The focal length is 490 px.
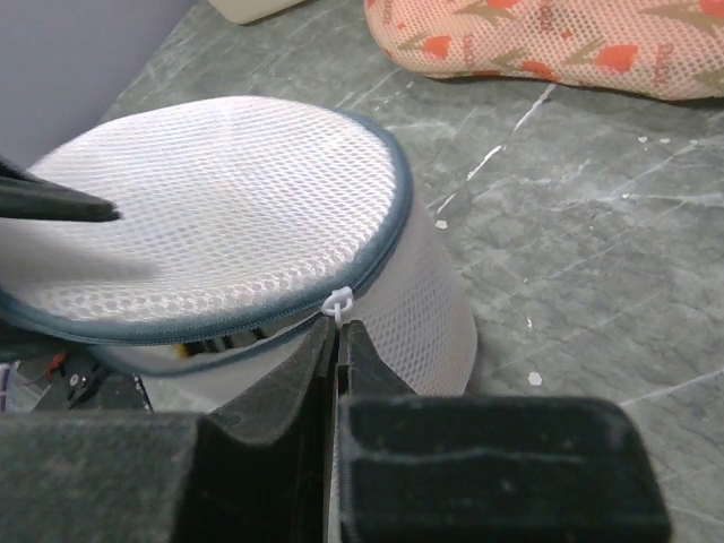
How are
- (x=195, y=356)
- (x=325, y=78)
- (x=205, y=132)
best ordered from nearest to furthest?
(x=195, y=356) → (x=205, y=132) → (x=325, y=78)

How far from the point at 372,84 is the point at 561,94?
0.505ft

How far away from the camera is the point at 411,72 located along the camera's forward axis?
38.0cm

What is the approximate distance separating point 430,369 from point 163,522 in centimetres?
16.3

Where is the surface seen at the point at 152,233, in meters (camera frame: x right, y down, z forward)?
(-0.070, -0.013, 0.163)

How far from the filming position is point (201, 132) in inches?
7.63

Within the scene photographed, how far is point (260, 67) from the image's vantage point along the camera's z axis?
0.490 meters

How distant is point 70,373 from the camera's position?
446 mm

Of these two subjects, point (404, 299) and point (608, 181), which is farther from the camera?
point (608, 181)

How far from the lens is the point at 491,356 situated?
0.880ft

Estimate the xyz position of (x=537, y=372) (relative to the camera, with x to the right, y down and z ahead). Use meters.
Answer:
(0.091, 0.052, 0.254)

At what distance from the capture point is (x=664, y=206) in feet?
0.826

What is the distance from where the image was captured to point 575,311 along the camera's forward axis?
25.5 centimetres

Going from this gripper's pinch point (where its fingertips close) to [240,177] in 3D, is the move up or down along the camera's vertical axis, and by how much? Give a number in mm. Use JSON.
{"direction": "up", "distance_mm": 52}

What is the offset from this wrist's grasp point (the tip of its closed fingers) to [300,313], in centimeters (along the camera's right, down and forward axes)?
(-1.3, -0.5, 0.1)

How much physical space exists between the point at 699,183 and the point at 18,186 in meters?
0.290

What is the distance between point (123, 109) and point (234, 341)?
1.904 feet

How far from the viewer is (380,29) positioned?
0.357 metres

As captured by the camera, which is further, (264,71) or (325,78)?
(264,71)

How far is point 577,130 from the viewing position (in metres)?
0.292

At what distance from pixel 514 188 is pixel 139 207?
215 mm

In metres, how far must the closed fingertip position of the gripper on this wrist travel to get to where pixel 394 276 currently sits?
0.027

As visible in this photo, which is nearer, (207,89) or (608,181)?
(608,181)

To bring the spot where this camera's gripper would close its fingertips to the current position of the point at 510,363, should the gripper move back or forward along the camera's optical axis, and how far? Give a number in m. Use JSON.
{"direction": "forward", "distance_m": 0.113}

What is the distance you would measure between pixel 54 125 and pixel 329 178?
0.624 m

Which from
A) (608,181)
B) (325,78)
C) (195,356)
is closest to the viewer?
(195,356)

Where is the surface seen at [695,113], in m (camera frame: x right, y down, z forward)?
(0.179, -0.085, 0.261)
